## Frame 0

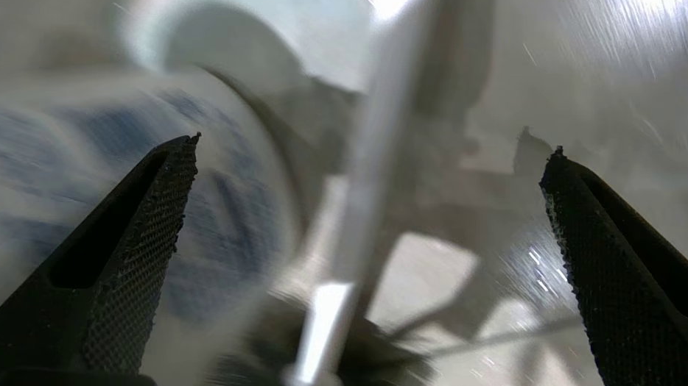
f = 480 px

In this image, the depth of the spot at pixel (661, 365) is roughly 8.1 cm.
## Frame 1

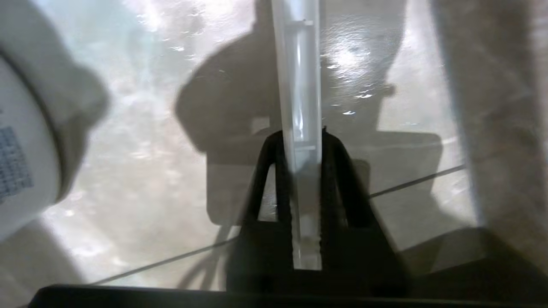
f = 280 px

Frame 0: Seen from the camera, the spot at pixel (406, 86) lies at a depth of 14.9 cm.
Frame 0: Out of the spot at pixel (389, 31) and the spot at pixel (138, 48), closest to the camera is the spot at pixel (389, 31).
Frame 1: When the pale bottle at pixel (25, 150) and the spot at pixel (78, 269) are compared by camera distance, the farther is the spot at pixel (78, 269).
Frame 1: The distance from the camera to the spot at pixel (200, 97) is 12.1 cm.
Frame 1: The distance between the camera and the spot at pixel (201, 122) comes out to 12.4 cm.
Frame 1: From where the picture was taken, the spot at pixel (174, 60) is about 11.5 cm away.
